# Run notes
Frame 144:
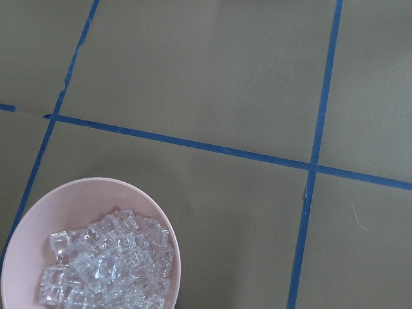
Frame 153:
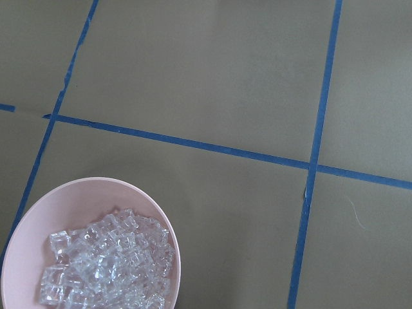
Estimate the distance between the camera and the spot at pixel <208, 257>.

The z-distance from the camera to the spot at pixel <208, 257> is 401 millimeters.

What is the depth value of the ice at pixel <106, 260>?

The distance between the lens and the ice at pixel <106, 260> is 365 millimeters.

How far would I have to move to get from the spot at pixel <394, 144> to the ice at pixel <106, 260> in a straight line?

A string stretched from the spot at pixel <394, 144> to the ice at pixel <106, 260> would measure 409 millimeters.

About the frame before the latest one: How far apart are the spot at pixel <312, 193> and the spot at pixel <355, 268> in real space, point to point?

The spot at pixel <312, 193> and the spot at pixel <355, 268> are 106 millimeters apart.

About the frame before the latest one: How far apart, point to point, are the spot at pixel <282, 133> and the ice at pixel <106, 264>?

The Euclidean distance from the spot at pixel <282, 133> to the ice at pixel <106, 264> measures 290 millimeters.

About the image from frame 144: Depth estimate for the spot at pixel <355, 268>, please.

Looking through the camera, the spot at pixel <355, 268> is about 379 millimeters away.

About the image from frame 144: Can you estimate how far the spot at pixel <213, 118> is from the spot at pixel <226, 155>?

The real-world distance between the spot at pixel <226, 155> and the spot at pixel <213, 118> is approximately 60 millimeters.

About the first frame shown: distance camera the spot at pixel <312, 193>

As far as I can tell, the spot at pixel <312, 193> is 405 millimeters from the camera.

